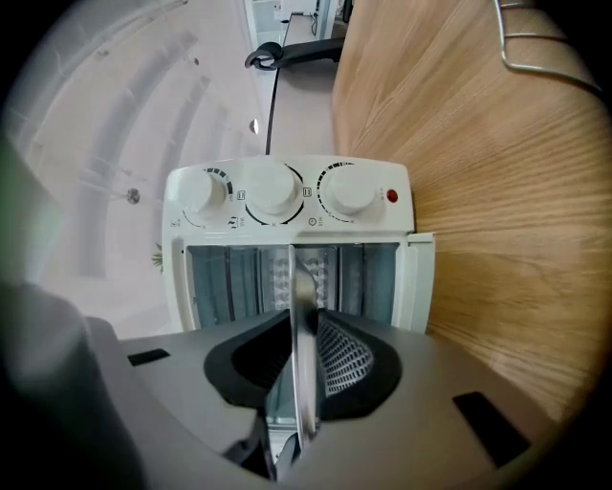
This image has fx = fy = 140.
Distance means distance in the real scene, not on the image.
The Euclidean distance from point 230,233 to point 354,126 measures 36.0cm.
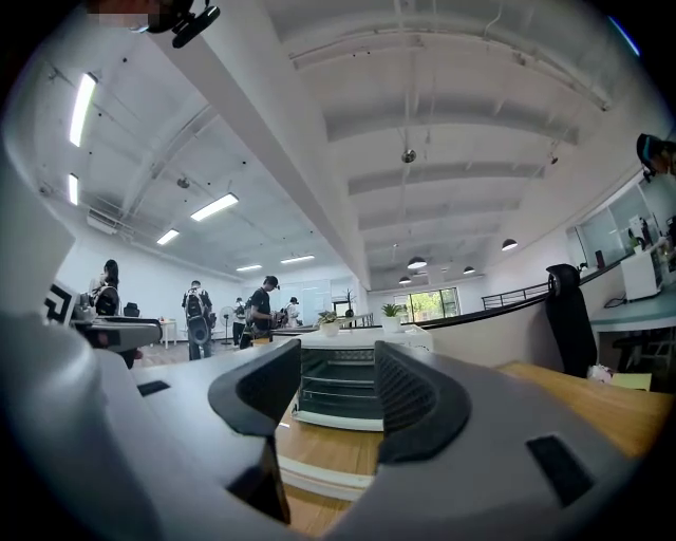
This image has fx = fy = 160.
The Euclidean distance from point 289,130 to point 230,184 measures 242.9cm.
